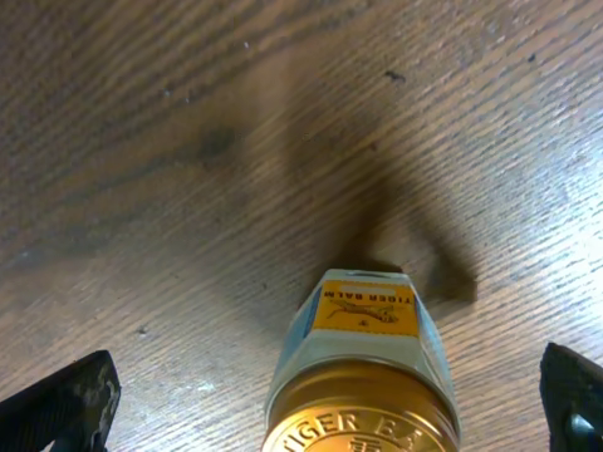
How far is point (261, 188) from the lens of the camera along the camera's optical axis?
0.378 feet

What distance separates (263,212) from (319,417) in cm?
6.0

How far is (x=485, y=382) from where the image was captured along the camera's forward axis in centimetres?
12.6

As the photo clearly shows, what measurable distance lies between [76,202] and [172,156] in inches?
1.45

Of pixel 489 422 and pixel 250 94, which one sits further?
pixel 489 422

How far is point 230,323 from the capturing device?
13.3 cm

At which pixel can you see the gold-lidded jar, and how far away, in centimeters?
(362, 376), 7.6 centimeters

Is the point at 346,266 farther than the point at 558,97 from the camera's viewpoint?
Yes

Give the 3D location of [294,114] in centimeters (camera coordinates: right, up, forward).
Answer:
(-0.2, 2.9, 10.6)

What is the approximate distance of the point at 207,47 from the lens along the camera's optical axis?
0.342 ft

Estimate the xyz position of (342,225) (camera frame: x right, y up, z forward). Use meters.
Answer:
(0.012, 0.000, 0.115)

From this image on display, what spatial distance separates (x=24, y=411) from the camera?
66 millimetres

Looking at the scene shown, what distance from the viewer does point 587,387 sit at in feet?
0.234

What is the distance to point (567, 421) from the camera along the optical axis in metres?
0.077

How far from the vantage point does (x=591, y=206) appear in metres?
0.102

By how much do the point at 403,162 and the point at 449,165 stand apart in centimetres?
1.2

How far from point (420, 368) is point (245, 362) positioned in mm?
74

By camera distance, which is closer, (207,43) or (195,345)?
(207,43)
